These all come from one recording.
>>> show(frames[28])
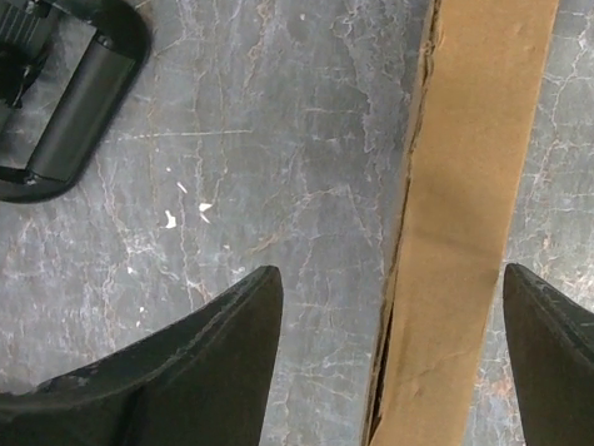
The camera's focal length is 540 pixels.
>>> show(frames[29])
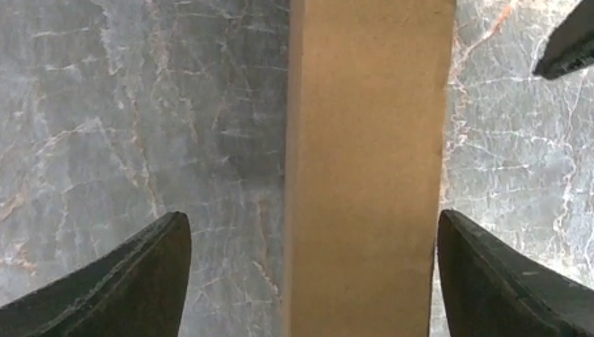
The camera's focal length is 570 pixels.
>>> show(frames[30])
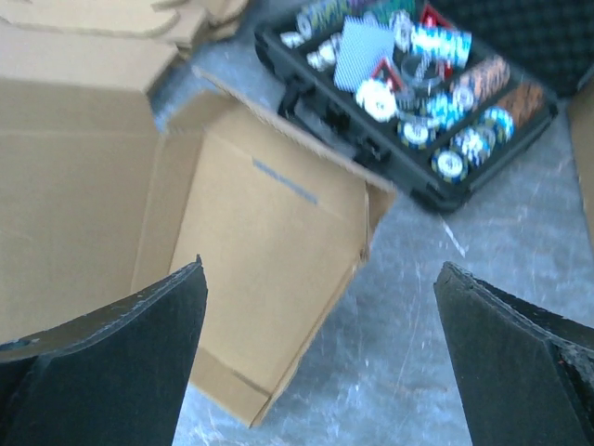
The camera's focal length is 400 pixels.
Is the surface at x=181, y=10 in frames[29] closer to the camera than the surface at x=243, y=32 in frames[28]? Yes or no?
Yes.

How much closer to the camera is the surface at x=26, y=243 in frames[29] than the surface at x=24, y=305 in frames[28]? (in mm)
130

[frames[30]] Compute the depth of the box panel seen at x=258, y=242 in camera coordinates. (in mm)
283

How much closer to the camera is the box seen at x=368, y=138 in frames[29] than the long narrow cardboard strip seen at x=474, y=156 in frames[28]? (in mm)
25

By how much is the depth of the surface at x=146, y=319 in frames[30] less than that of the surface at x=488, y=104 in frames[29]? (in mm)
142

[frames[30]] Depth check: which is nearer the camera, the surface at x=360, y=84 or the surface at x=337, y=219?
surface at x=337, y=219

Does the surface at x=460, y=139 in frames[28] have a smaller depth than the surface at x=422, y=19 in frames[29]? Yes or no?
No.

